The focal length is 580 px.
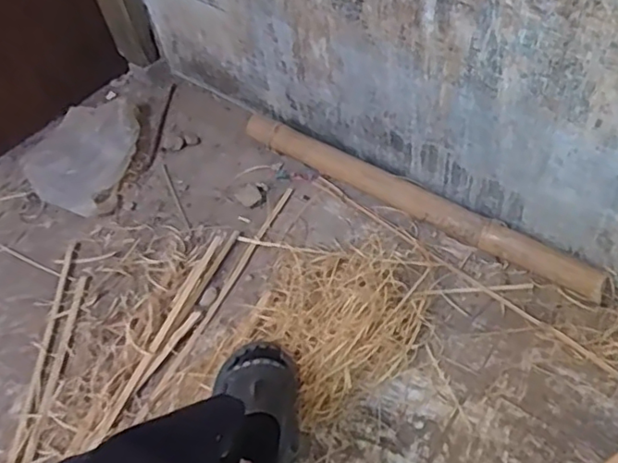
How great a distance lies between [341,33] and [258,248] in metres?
0.478

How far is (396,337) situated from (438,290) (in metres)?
0.159

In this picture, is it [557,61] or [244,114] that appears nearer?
[557,61]

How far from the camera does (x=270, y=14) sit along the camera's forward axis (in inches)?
47.08

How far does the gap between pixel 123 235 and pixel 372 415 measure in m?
0.687

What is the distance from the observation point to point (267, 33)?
1256 mm

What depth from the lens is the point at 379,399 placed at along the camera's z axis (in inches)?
40.74

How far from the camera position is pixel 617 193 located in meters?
0.920

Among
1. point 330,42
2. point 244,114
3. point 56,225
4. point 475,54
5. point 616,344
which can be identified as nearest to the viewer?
point 475,54

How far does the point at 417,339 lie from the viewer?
3.456 feet

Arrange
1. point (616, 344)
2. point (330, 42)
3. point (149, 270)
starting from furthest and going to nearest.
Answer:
1. point (149, 270)
2. point (330, 42)
3. point (616, 344)

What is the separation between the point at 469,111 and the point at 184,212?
2.282ft

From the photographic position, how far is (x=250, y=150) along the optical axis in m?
1.461

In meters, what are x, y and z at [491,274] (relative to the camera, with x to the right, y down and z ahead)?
(0.373, 0.084, 1.155)

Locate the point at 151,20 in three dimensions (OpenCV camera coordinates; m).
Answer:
(-0.415, -0.572, 1.577)

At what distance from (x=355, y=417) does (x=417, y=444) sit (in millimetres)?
112

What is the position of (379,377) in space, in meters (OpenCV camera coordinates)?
(0.129, 0.245, 1.035)

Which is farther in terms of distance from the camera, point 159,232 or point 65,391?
point 159,232

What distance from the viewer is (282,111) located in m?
1.448

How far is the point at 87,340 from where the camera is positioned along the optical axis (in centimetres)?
120.2

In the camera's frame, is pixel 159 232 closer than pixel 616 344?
No

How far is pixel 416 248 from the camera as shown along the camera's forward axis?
1.171 metres

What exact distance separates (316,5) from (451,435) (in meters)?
0.806
